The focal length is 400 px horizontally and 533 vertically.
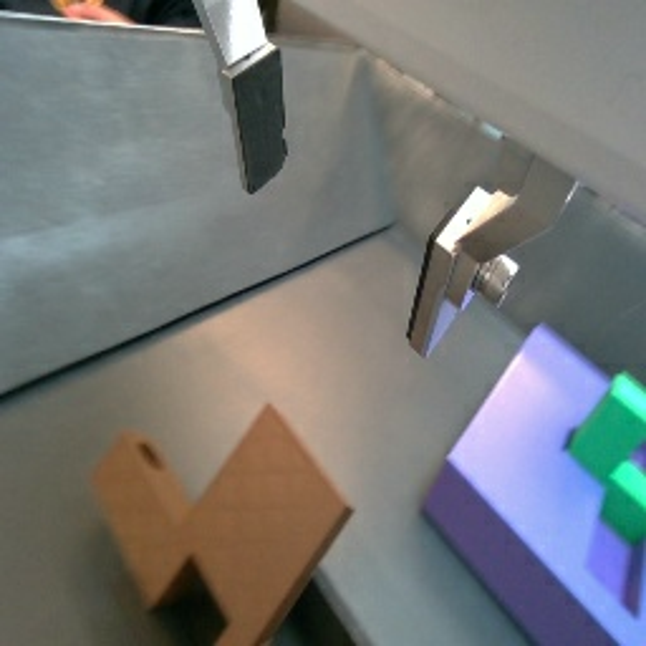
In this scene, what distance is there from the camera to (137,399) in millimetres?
308

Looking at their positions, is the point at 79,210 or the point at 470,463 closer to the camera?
the point at 470,463

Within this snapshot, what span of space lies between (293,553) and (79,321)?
22.8cm

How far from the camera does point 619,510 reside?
0.309 m

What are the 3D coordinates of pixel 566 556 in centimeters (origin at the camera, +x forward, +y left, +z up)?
(26.1, -16.8, -11.7)

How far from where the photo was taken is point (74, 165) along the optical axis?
1.041 feet

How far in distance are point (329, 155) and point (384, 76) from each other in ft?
0.504

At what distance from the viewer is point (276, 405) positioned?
0.342 meters

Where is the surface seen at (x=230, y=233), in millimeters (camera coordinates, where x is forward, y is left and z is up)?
(408, 88, 69)

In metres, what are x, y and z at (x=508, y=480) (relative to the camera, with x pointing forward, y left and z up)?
(0.288, -0.142, -0.087)

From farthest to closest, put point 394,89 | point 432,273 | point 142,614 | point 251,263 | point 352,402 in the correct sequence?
1. point 394,89
2. point 251,263
3. point 352,402
4. point 142,614
5. point 432,273

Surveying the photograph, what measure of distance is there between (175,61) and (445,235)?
369mm

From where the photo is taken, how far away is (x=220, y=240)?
0.399 metres

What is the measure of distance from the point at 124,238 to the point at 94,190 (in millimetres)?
37

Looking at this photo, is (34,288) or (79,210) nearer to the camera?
(34,288)

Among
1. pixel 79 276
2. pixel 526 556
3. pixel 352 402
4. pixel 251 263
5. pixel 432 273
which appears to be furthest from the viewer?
pixel 251 263

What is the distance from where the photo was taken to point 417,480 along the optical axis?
336 mm

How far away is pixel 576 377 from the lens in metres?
0.401

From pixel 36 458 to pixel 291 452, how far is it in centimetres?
18.2

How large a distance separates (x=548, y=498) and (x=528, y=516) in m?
0.028

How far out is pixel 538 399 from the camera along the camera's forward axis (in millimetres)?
358

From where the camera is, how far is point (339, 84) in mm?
556

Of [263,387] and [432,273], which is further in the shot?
[263,387]
